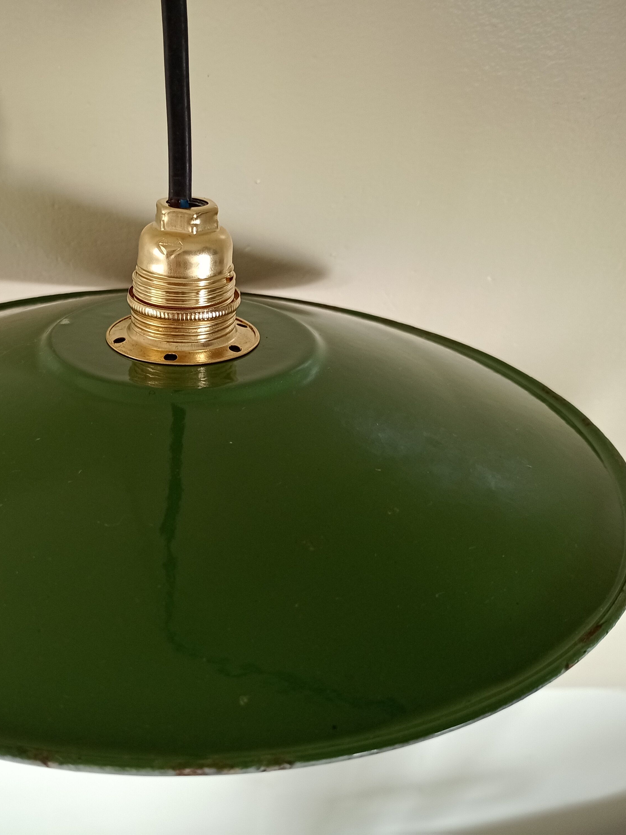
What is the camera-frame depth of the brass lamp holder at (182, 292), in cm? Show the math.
Opposite edges: (192, 199), (192, 364)
Physical size across the line of sight ≈ 4.5 cm
Apparent size = 364 - 199 = 165 px
Focal length ≈ 870 px
Depth = focal length × physical size / apparent size = 870 × 4.5 / 165 = 23.7 cm
